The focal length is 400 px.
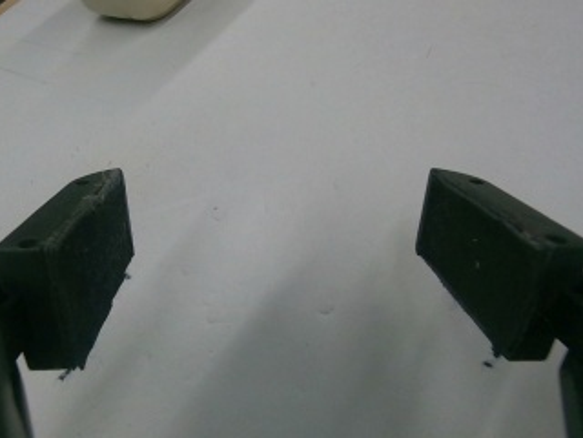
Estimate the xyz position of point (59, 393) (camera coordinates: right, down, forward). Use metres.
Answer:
(-0.074, 0.056, 0.119)

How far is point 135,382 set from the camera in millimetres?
117

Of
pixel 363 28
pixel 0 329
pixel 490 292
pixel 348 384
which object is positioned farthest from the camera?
pixel 363 28

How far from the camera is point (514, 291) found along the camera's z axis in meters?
0.08

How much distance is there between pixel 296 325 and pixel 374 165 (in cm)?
6.6

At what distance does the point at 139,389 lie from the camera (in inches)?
4.56

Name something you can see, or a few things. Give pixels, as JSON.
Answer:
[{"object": "cream cup", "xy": [133, 6]}]

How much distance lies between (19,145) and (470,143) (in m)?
0.22

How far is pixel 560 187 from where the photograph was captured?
12.9cm

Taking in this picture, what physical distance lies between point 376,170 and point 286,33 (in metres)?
0.11

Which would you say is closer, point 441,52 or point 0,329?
point 0,329

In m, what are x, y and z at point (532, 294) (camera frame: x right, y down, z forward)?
(0.043, 0.014, 0.075)

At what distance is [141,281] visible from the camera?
0.14 meters

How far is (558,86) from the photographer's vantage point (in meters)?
0.15

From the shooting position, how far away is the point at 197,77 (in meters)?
0.20

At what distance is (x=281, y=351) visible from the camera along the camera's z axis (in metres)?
0.12

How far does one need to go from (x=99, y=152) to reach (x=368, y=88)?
0.13 metres
